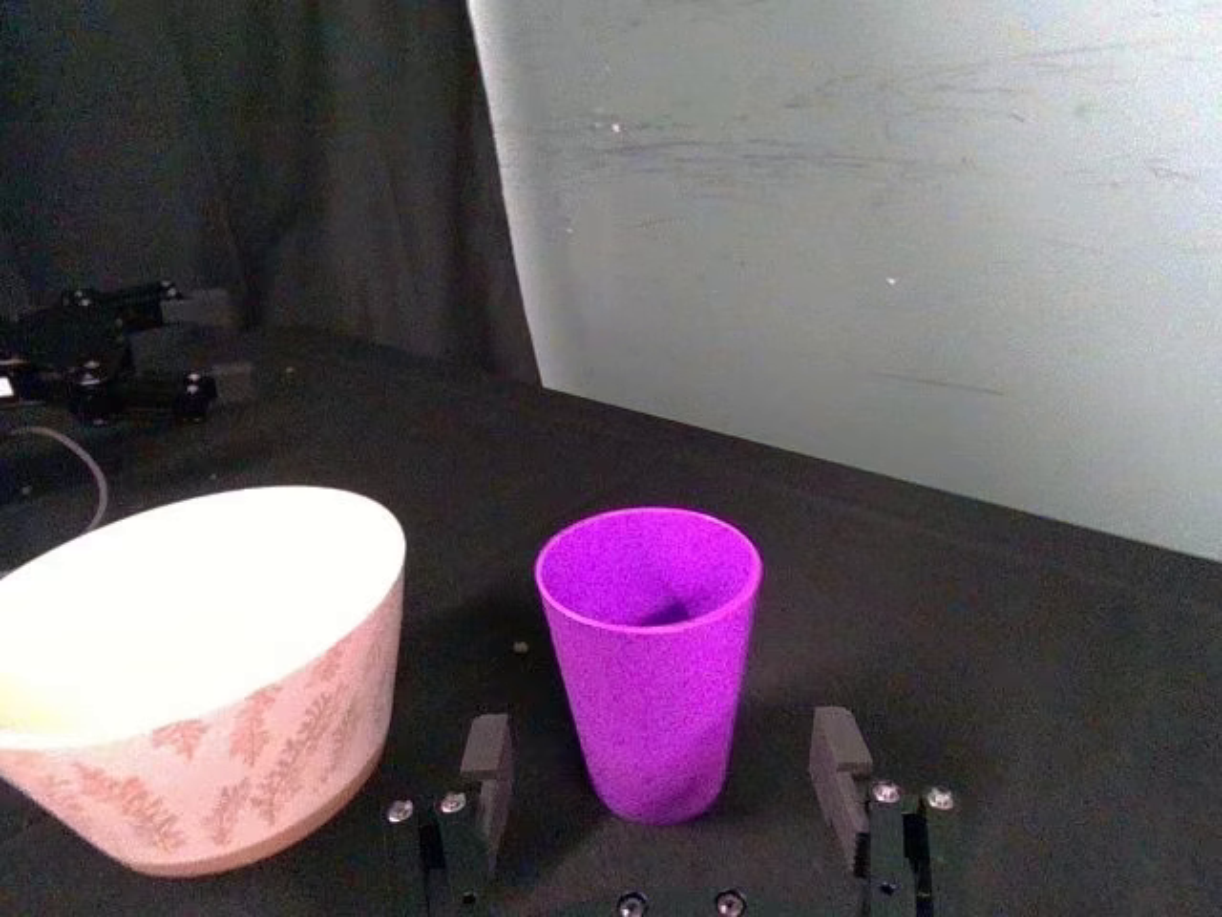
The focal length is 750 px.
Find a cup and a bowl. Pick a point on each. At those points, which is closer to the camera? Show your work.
Cup: pixel (646, 591), depth ≈ 25.8 cm
Bowl: pixel (201, 650), depth ≈ 28.8 cm
Depths: 25.8 < 28.8
Closer: cup
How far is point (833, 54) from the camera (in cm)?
64.9
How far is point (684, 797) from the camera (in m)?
0.233
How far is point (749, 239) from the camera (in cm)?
76.9
